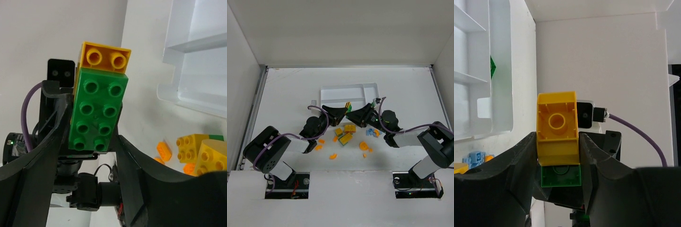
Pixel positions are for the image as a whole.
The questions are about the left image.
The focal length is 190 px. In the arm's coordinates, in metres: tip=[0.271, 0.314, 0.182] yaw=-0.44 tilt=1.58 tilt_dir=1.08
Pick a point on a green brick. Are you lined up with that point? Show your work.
Green brick: at (97, 108)
Spot straight below the gripper: (202, 151)
Error right in the image ≈ 0.037 m, after correcting for the viewing angle (in raw pixels, the point is left of the landing spot)
Error up in the image ≈ -0.003 m
Image right, in the arm's axes = (cos(yaw), sin(yaw)) = (cos(-0.44), sin(-0.44)) = (0.905, -0.426)
Image up, in the arm's axes = (-sin(yaw), cos(yaw)) = (0.426, 0.905)
Move = error right · image right + error up · image up = 0.037 · (0.905, -0.426) + (-0.003) · (0.426, 0.905) = (0.032, -0.018) m
New position = tip + move = (0.271, 0.314) + (0.032, -0.018) = (0.303, 0.296) m
Distance to move = √(0.032² + (-0.018)²) = 0.037 m
Lined up (within 0.02 m)? 0.037 ≥ 0.02, so no
